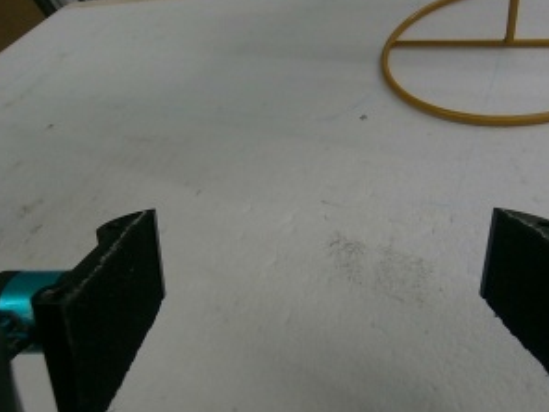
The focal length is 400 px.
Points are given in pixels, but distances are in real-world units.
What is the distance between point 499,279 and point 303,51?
0.919 ft

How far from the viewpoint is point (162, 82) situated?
373 mm

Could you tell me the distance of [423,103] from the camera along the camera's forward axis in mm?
241

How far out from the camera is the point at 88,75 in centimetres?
44.2

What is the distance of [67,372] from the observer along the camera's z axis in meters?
0.07

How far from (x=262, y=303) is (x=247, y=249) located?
3.4 centimetres

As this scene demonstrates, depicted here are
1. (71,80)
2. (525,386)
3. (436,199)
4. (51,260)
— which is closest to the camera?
(525,386)

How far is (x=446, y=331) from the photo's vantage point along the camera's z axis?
0.16m

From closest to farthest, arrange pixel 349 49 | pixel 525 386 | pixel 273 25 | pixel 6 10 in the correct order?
1. pixel 525 386
2. pixel 349 49
3. pixel 273 25
4. pixel 6 10

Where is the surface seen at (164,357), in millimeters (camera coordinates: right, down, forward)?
(-52, 71, 188)

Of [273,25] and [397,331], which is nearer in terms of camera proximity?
[397,331]

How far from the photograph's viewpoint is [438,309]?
0.16 meters

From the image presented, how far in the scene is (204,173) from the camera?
0.27 m

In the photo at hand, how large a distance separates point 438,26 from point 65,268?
0.30 m

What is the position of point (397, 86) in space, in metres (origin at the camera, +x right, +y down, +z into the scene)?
(0.080, -0.077, 0.259)

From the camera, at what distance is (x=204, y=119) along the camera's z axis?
31.0cm

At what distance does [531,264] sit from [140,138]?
29.5cm

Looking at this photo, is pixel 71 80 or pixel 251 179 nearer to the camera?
pixel 251 179

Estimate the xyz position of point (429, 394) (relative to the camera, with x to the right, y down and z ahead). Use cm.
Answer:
(5.7, 6.9, 14.5)

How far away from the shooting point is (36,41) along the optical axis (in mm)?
588

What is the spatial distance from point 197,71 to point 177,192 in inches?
5.97

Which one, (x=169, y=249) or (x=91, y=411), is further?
(x=169, y=249)

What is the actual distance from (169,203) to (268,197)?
0.07 meters
